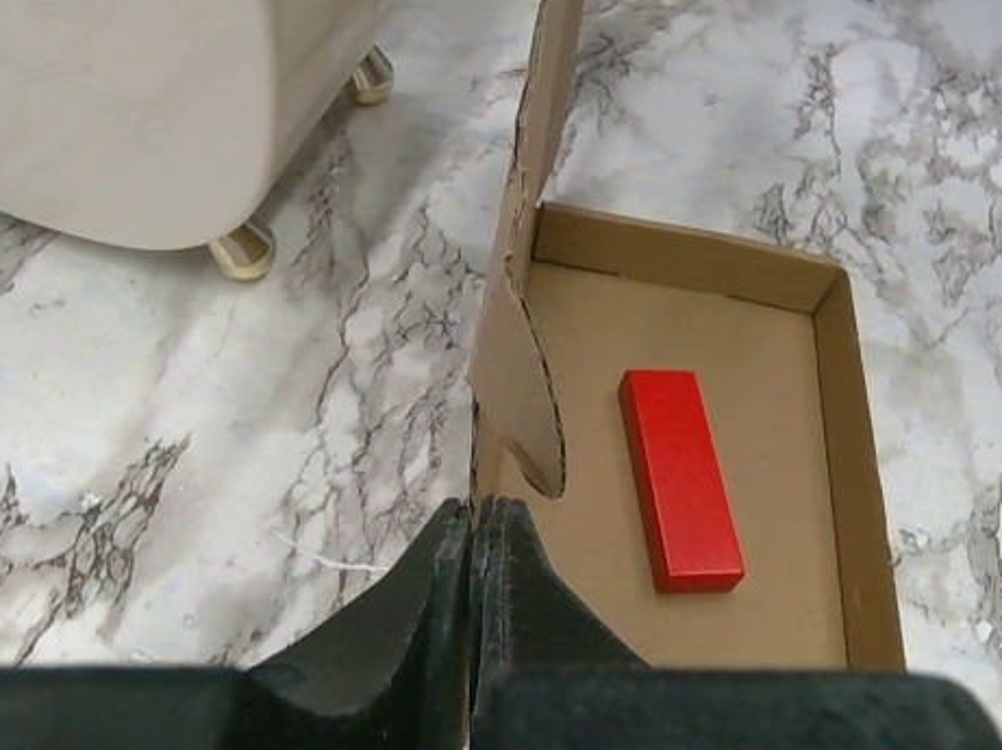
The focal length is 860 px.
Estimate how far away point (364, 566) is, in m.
0.288
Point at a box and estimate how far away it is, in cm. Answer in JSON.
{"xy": [596, 294], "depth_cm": 36.5}
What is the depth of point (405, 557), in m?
0.114
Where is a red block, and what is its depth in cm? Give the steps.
Location: (694, 544)
Opposite edges: (636, 488), (720, 473)
Size in the image = sqrt((720 - 636)^2 + (488 - 473)^2) = 85 px
Real size: about 3.0 cm
Distance from the camera = focal length * real size / size in the image = 860 * 3.0 / 85 = 30.4 cm
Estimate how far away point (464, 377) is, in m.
0.336
